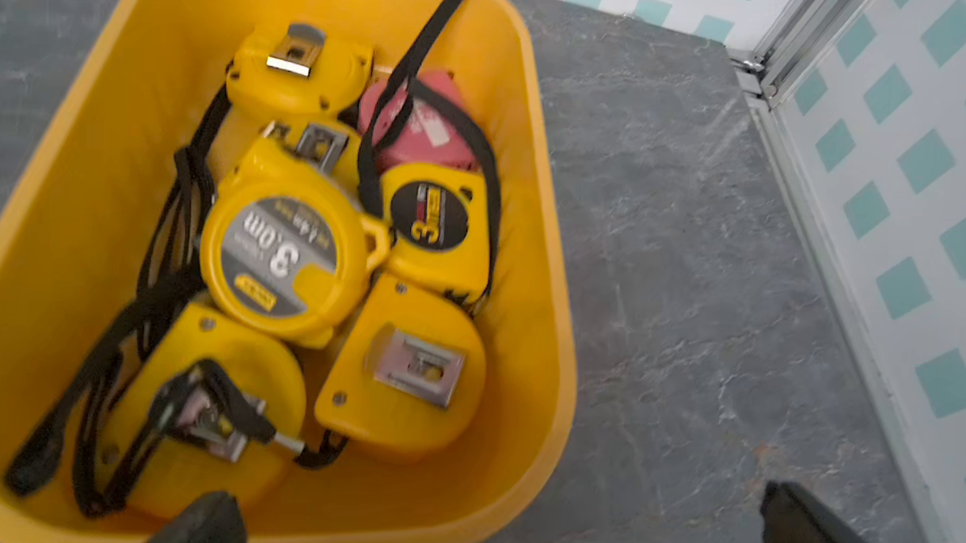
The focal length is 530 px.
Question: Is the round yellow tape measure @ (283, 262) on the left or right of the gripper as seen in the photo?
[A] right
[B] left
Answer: B

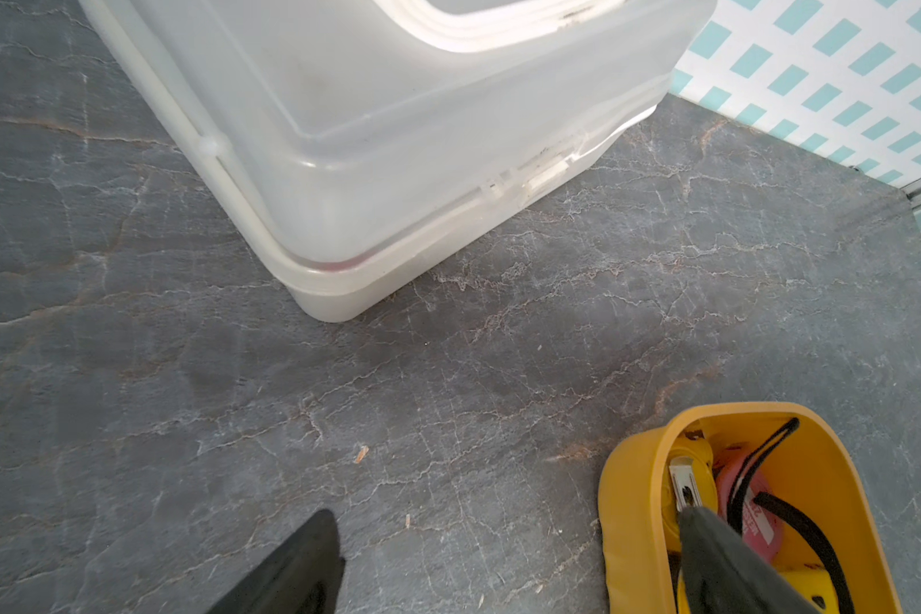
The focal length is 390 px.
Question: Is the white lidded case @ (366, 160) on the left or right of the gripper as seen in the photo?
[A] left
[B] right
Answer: A

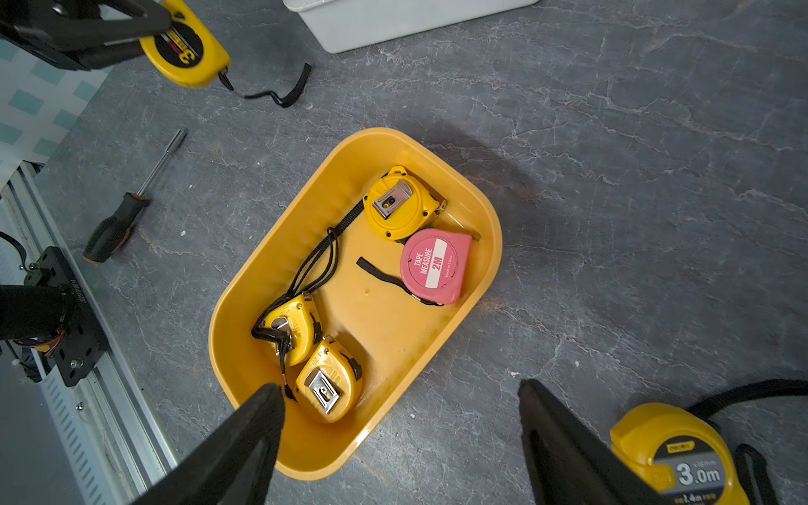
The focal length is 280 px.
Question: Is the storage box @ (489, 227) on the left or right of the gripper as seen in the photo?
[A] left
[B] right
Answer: B

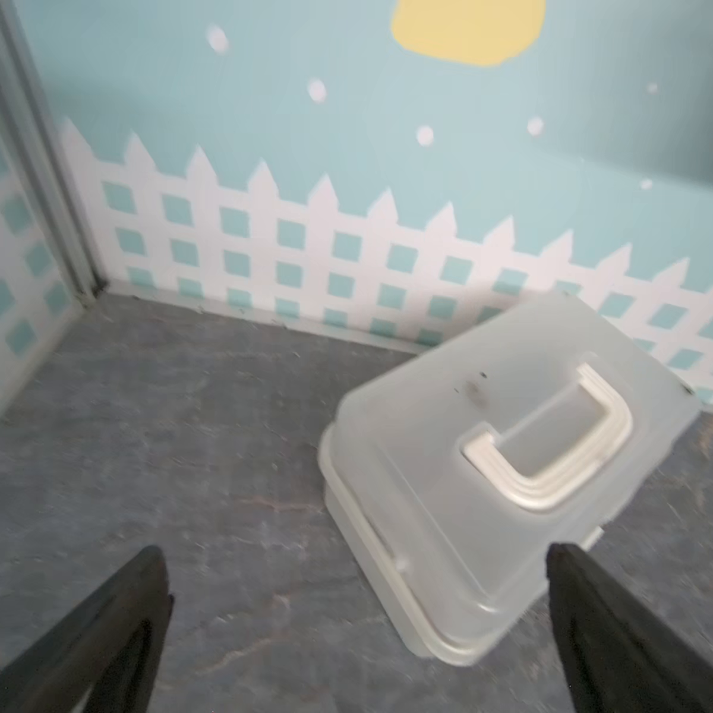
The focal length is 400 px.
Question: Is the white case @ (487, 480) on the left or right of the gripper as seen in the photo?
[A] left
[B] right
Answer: B

